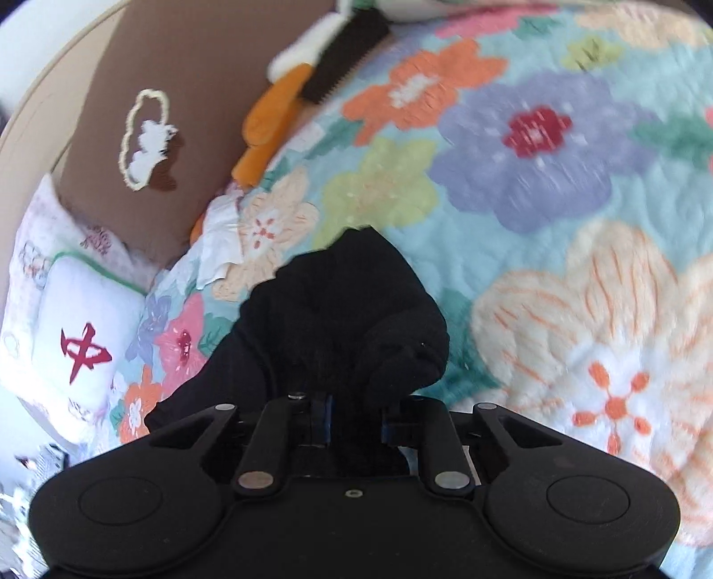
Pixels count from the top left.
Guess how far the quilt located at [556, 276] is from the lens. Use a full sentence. Relative to the camera, the quilt located at [556, 276] sits at a depth of 12.8 cm.
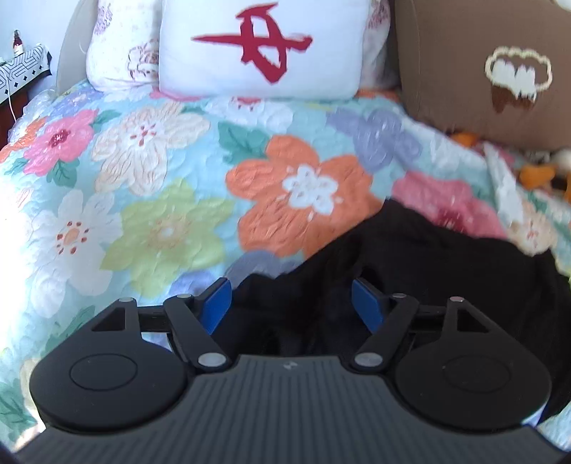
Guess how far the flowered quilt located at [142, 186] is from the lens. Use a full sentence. Relative to the camera, the flowered quilt located at [142, 186] sits at a depth of 25.9 cm.
